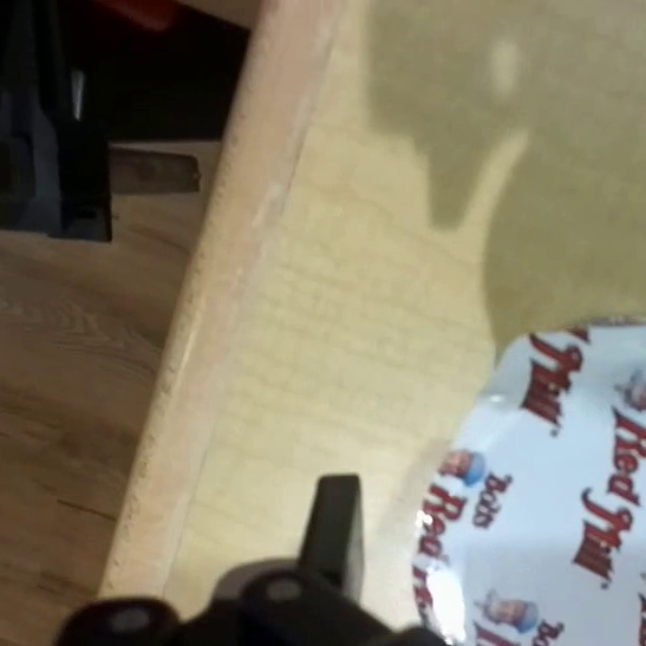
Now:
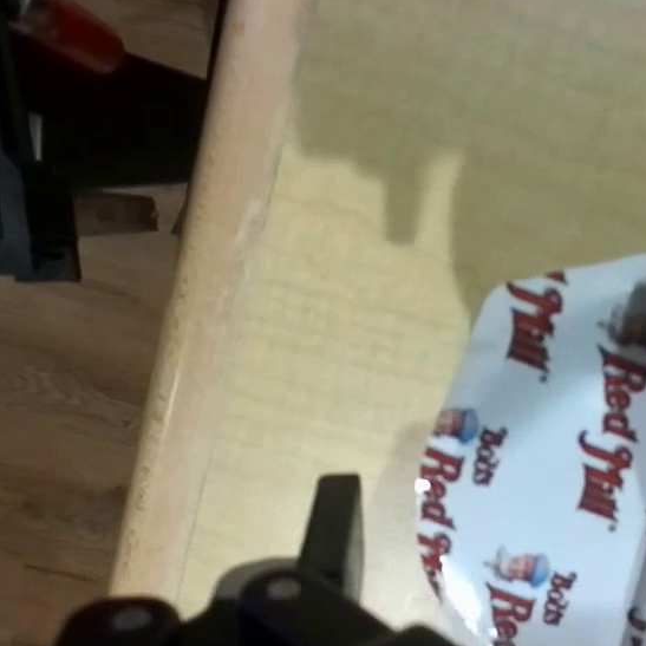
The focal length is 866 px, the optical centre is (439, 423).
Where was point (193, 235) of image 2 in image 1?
[213, 212]
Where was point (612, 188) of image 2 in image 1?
[635, 199]
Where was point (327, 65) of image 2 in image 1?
[357, 53]
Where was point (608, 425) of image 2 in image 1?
moved
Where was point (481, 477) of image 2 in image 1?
moved
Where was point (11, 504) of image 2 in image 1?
[49, 440]
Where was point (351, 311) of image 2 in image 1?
[362, 301]
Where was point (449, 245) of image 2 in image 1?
[465, 243]
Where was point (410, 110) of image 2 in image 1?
[437, 104]
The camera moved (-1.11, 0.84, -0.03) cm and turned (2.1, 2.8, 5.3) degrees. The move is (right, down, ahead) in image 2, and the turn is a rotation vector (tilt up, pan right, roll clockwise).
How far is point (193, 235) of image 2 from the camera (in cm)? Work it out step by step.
Same point in image 1: (213, 212)
Lens distortion: small
With the camera's turn undone = (213, 212) rotated by (-2.1, -2.8, -5.3) degrees = (152, 266)
Shift in x = 152 - 193 = -41 px
Pixels from centre = 152 - 439 = -287 px
Depth = (focal length · move right - pixels from centre · move ahead) / shift = (866 · (-1.11) - (-287) · (-0.03)) / (-41) = (-961.26 - 8.61) / (-41) = -969.87 / (-41) = 23.7 cm
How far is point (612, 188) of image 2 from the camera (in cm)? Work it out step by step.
Same point in image 1: (635, 199)
Lens distortion: small
With the camera's turn undone = (635, 199) rotated by (-2.1, -2.8, -5.3) degrees = (570, 220)
Shift in x = 570 - 612 = -42 px
Pixels from centre = 570 - 439 = 131 px
Depth = (focal length · move right - pixels from centre · move ahead) / shift = (866 · (-1.11) - 131 · (-0.03)) / (-42) = (-961.26 - (-3.93)) / (-42) = -957.33 / (-42) = 22.8 cm
